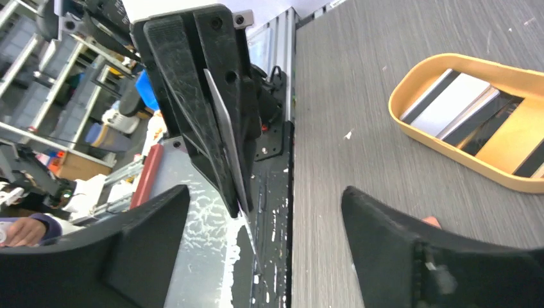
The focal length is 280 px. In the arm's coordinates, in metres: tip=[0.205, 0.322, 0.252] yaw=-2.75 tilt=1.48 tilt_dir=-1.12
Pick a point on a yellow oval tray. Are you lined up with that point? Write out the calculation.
Yellow oval tray: pixel (518, 81)
Spot straight below the gripper: (390, 267)
Gap right in the picture ≈ 0.177 m
Gap up in the picture ≈ 0.151 m
Picture right, in the arm's axes = (cos(yaw), sin(yaw)) = (cos(-2.75), sin(-2.75)) = (-0.924, -0.382)
Picture up, in the arm's axes = (-sin(yaw), cos(yaw)) = (0.382, -0.924)
Move = gap right · picture right + gap up · picture up = 0.177 · (-0.924, -0.382) + 0.151 · (0.382, -0.924) = (-0.106, -0.207) m
New position = tip + move = (0.205, 0.322) + (-0.106, -0.207) = (0.099, 0.115) m
Length of the move = √((-0.106)² + (-0.207)²) = 0.233 m
Lined up (within 0.02 m)? 0.233 ≥ 0.02, so no
